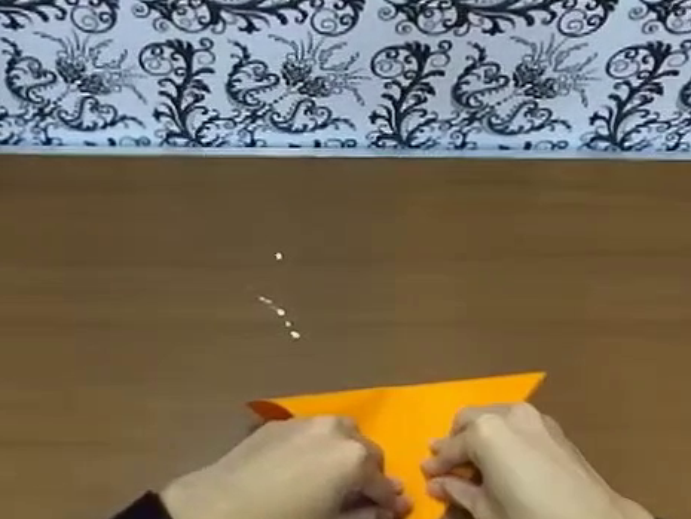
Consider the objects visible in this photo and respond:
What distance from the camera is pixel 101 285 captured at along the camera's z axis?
73.0 centimetres

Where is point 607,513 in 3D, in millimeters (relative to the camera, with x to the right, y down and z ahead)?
(165, 159, 484)

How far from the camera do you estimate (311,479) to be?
1.587 feet

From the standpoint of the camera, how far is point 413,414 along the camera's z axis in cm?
63.5

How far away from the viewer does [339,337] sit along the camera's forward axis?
0.70 meters

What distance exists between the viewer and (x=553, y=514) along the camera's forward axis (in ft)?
1.59

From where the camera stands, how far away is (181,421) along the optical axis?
0.64 metres

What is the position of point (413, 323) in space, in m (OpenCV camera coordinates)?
(0.062, 0.059, 0.713)

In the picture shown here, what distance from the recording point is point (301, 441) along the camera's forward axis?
502 mm

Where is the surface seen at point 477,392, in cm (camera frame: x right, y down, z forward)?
(11.2, 11.3, 65.9)

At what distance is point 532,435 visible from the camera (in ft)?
1.70

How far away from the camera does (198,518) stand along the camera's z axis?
45.3cm
